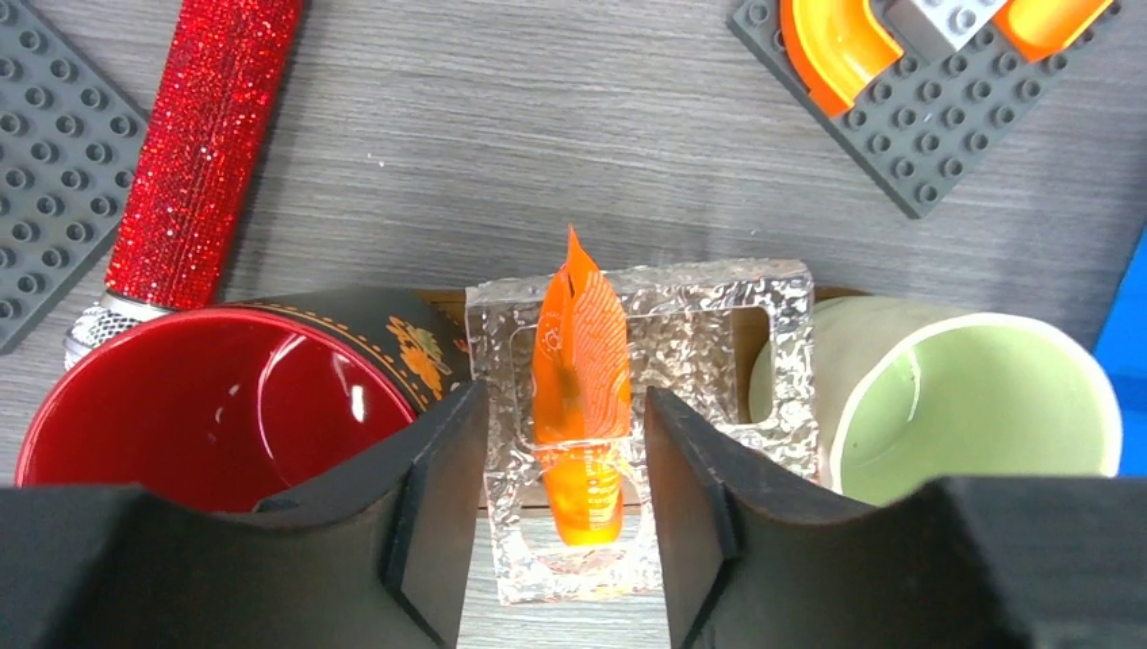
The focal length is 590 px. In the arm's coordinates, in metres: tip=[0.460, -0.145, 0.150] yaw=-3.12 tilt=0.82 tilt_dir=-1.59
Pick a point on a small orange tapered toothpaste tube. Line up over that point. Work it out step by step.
Small orange tapered toothpaste tube: at (579, 345)
Going straight down, the gripper lands at: (559, 390)
Offset right in the image ≈ 0.005 m
Offset up in the image ≈ 0.013 m
Image right, in the arm's axes = (cos(yaw), sin(yaw)) = (cos(-3.12), sin(-3.12)) = (-1.000, -0.022)
Image up, in the arm's axes = (-sin(yaw), cos(yaw)) = (0.022, -1.000)
Move = offset right * image right + offset up * image up = 0.005 * (-1.000, -0.022) + 0.013 * (0.022, -1.000) = (-0.005, -0.013) m
New position = tip + move = (0.460, -0.145) + (-0.005, -0.013) = (0.455, -0.158) m
Distance to move = sqrt((-0.005)^2 + (-0.013)^2) = 0.014 m
Lined up already (within 0.02 m)? 0.014 < 0.02, so yes
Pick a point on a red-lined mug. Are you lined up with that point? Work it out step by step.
Red-lined mug: at (241, 392)
Going straight down, the gripper lands at: (559, 390)
Offset right in the image ≈ -0.122 m
Offset up in the image ≈ -0.012 m
Image right, in the arm's axes = (cos(yaw), sin(yaw)) = (cos(-3.12), sin(-3.12)) = (-1.000, -0.022)
Image up, in the arm's axes = (-sin(yaw), cos(yaw)) = (0.022, -1.000)
Move = offset right * image right + offset up * image up = -0.122 * (-1.000, -0.022) + (-0.012) * (0.022, -1.000) = (0.122, 0.015) m
New position = tip + move = (0.460, -0.145) + (0.122, 0.015) = (0.582, -0.130) m
Distance to move = sqrt(0.122^2 + 0.015^2) = 0.123 m
Lined up (within 0.02 m)? 0.123 >= 0.02, so no
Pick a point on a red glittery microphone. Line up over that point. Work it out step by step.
Red glittery microphone: at (233, 39)
Going straight down, the gripper lands at: (559, 390)
Offset right in the image ≈ -0.125 m
Offset up in the image ≈ 0.125 m
Image right, in the arm's axes = (cos(yaw), sin(yaw)) = (cos(-3.12), sin(-3.12)) = (-1.000, -0.022)
Image up, in the arm's axes = (-sin(yaw), cos(yaw)) = (0.022, -1.000)
Move = offset right * image right + offset up * image up = -0.125 * (-1.000, -0.022) + 0.125 * (0.022, -1.000) = (0.128, -0.122) m
New position = tip + move = (0.460, -0.145) + (0.128, -0.122) = (0.588, -0.267) m
Distance to move = sqrt(0.128^2 + (-0.122)^2) = 0.177 m
Lined up already (within 0.02 m)? 0.177 >= 0.02, so no
